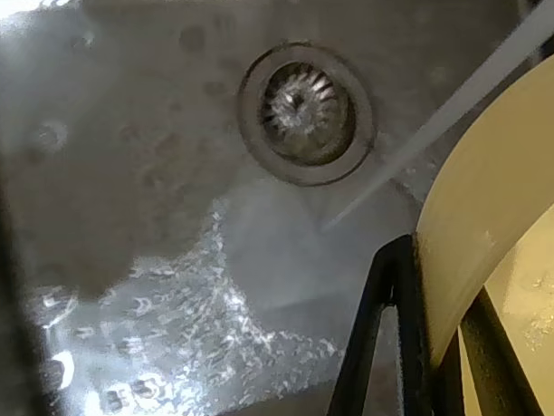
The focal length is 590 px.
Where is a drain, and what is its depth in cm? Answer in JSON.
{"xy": [303, 101], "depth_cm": 48.5}
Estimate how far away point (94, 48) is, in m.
0.427
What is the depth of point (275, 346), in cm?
46.5
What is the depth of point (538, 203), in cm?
8.3
